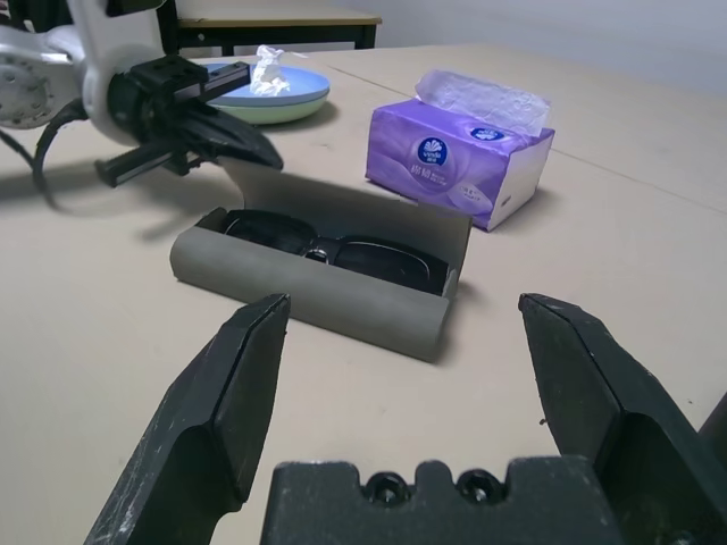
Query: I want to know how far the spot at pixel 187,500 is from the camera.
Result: I'd estimate 7.5 centimetres.
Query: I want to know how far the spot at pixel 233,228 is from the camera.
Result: I'd estimate 27.4 centimetres.
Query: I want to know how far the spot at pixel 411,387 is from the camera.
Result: I'd estimate 20.8 centimetres.
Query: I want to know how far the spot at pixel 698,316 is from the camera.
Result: I'd estimate 27.4 centimetres.
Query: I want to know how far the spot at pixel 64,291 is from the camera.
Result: I'd estimate 23.8 centimetres.
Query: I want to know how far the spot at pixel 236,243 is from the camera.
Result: I'd estimate 24.7 centimetres.
